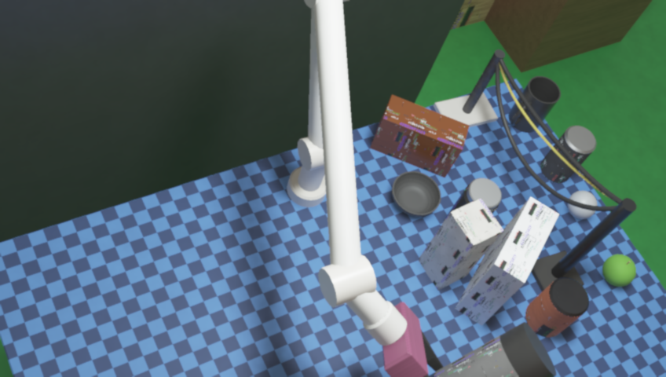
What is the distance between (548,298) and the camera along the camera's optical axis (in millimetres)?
1385

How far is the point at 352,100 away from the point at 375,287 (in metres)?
0.991

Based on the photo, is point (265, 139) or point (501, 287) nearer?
point (501, 287)

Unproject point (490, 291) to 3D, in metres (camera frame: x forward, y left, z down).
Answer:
(1.352, -0.266, 0.175)

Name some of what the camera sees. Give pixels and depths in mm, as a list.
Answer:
- mug (543, 93): 1680 mm

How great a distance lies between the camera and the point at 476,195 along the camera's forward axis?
4.625 feet

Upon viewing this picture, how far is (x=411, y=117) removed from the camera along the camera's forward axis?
1.520 m

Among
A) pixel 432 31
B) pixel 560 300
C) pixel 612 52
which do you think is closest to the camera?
pixel 560 300

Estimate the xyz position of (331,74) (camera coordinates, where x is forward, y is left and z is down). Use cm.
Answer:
(114.6, 0.2, -16.4)

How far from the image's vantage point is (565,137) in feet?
5.105

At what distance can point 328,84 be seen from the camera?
1145 millimetres

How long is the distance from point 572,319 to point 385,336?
42.5cm

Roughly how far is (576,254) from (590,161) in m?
1.598

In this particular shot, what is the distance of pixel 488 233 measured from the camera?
132.3 cm

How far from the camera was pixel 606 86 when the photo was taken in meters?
3.143

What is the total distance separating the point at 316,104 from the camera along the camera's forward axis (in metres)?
1.309

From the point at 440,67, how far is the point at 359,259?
6.629ft

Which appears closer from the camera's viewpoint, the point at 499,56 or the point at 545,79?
the point at 499,56
